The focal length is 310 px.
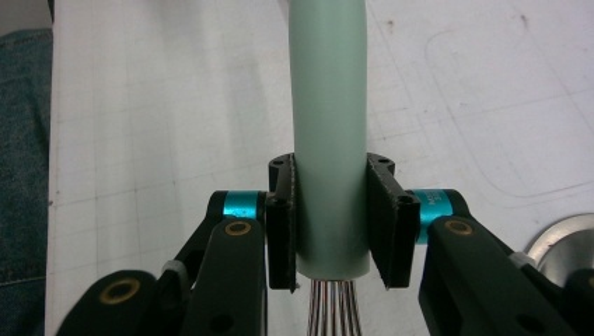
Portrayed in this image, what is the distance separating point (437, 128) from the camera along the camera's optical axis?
0.219 m

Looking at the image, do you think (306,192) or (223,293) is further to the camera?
(306,192)

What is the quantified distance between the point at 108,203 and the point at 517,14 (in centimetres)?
35.4

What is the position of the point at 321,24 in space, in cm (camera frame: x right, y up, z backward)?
(0.7, 3.9, -8.4)

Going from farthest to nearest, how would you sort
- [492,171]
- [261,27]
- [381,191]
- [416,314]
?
[261,27] → [492,171] → [416,314] → [381,191]

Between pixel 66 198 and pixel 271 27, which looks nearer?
pixel 66 198

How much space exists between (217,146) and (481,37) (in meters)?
0.232

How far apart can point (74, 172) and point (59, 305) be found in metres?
0.078

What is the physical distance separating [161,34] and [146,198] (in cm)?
13.0

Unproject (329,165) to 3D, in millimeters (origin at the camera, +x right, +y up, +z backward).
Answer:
(9, 0, -88)

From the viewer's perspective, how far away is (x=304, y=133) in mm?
90

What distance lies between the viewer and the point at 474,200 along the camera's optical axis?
0.201 m

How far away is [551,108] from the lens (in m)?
0.231

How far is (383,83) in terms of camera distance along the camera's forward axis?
0.230m

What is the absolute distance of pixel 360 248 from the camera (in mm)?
91

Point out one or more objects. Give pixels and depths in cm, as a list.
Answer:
- green handle [329, 105]: 8.6 cm

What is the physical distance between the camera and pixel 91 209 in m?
0.184

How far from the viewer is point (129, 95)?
0.698 feet
